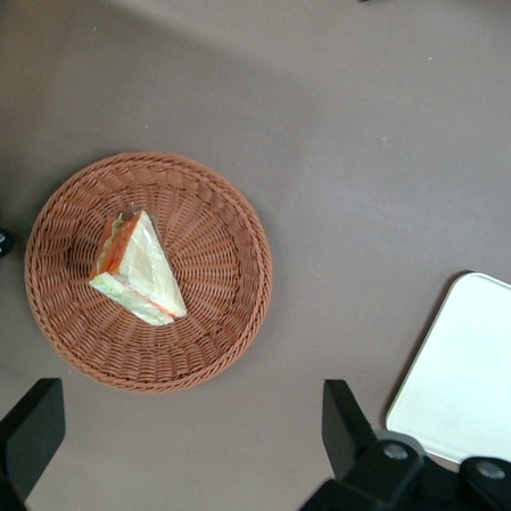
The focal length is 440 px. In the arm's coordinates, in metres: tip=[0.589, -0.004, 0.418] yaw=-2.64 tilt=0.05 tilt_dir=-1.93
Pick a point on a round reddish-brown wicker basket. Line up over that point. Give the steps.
Round reddish-brown wicker basket: pixel (207, 223)
Spot straight below the gripper: (206, 243)
Error right in the picture: about 0.003 m
Error up in the picture: about 0.026 m
Picture right, in the arm's axes = (cos(yaw), sin(yaw)) = (cos(-2.64), sin(-2.64)) = (-0.877, -0.481)
Picture up, in the arm's axes = (-sin(yaw), cos(yaw)) = (0.481, -0.877)
Move = error right * picture right + error up * picture up = 0.003 * (-0.877, -0.481) + 0.026 * (0.481, -0.877) = (0.010, -0.024) m
Target = tip + move = (0.589, -0.004) + (0.010, -0.024) = (0.599, -0.028) m
Length of the move = sqrt(0.010^2 + (-0.024)^2) = 0.026 m
Lined up before moving (within 0.02 m)? 0.026 >= 0.02, so no
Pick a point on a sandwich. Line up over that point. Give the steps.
Sandwich: pixel (131, 272)
Spot straight below the gripper: (206, 243)
Error right in the picture: about -0.076 m
Error up in the picture: about -0.015 m
Picture right, in the arm's axes = (cos(yaw), sin(yaw)) = (cos(-2.64), sin(-2.64)) = (-0.877, -0.481)
Picture up, in the arm's axes = (-sin(yaw), cos(yaw)) = (0.481, -0.877)
Move = error right * picture right + error up * picture up = -0.076 * (-0.877, -0.481) + (-0.015) * (0.481, -0.877) = (0.059, 0.050) m
Target = tip + move = (0.589, -0.004) + (0.059, 0.050) = (0.648, 0.046) m
Length of the move = sqrt(0.059^2 + 0.050^2) = 0.077 m
Lined up before moving (within 0.02 m)? 0.077 >= 0.02, so no
